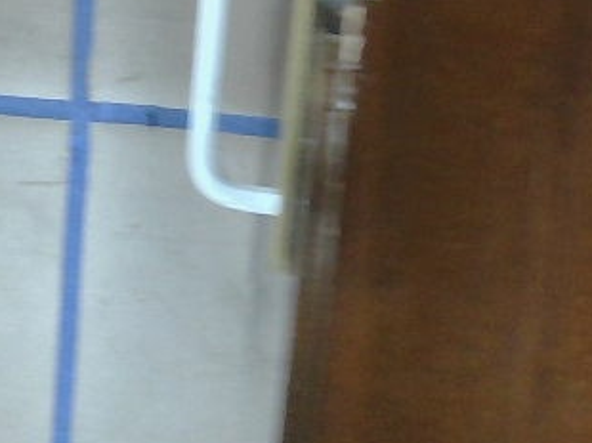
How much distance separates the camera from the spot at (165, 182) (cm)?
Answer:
Roughly 44.9cm
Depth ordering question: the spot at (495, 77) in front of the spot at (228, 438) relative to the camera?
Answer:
Yes
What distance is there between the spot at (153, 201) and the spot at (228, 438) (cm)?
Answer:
Roughly 13.9cm
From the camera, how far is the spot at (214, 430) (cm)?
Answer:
Roughly 48.5cm
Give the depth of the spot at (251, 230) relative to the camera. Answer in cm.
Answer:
Roughly 45.9cm
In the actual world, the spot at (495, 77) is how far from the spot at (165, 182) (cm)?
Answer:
Roughly 20.0cm
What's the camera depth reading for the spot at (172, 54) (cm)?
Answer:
Roughly 43.4cm
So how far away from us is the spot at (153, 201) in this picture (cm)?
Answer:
Roughly 45.1cm
